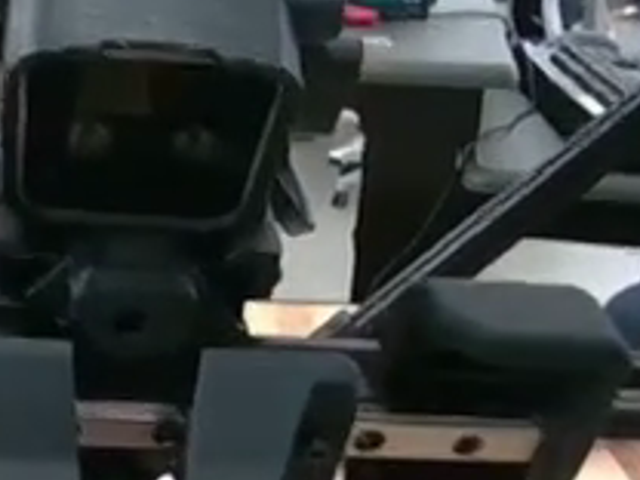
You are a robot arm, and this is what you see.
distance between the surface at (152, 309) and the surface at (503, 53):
79.5 centimetres
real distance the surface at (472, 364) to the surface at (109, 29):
9.0 centimetres
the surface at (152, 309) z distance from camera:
18.7 centimetres
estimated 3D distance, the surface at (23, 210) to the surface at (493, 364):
9.2 centimetres
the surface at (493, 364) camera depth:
19.2 centimetres
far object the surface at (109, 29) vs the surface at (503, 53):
the surface at (503, 53)
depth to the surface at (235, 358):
17.1 centimetres
